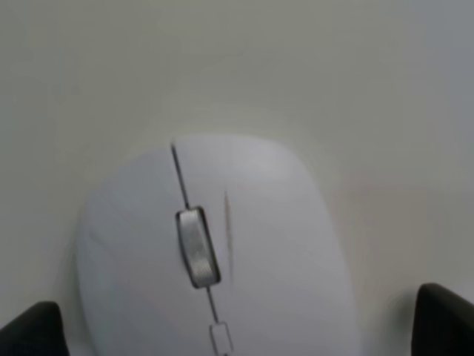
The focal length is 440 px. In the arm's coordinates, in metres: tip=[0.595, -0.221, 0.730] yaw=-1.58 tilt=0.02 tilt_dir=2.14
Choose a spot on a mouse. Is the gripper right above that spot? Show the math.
Mouse: at (214, 252)
Going straight down, the gripper lands at: (252, 295)
Error right in the image ≈ -0.009 m
Error up in the image ≈ 0.023 m
Image right, in the arm's axes = (cos(yaw), sin(yaw)) = (cos(-1.58), sin(-1.58)) = (-0.009, -1.000)
Image up, in the arm's axes = (-sin(yaw), cos(yaw)) = (1.000, -0.009)
Move = error right × image right + error up × image up = -0.009 × (-0.009, -1.000) + 0.023 × (1.000, -0.009) = (0.023, 0.009) m
New position = tip + move = (0.595, -0.221) + (0.023, 0.009) = (0.618, -0.212) m
Distance to move = √(0.023² + 0.009²) = 0.025 m
Lined up (within 0.02 m)? 0.025 ≥ 0.02, so no
